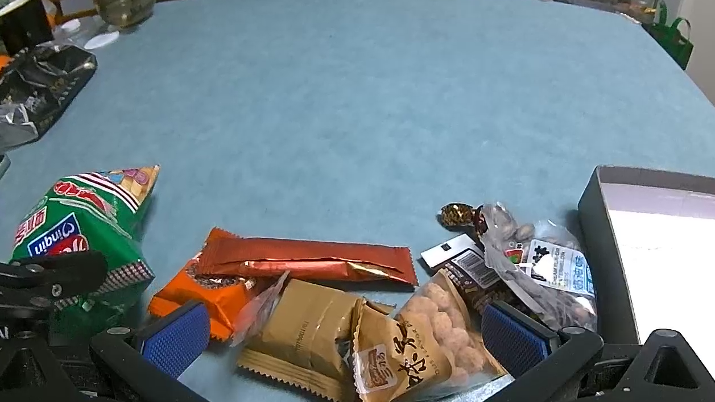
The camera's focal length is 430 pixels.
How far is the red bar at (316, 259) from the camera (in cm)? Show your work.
True size ≈ 12.4 cm
Endpoints: (200, 254), (413, 265)
Size in pixels = √((413 - 200)² + (265 - 254)²) = 213 px
Depth = focal length × true size / size in pixels = 430 × 12.4 / 213 = 25.0 cm
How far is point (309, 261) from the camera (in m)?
0.231
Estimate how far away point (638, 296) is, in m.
0.217
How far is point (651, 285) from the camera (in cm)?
22.2
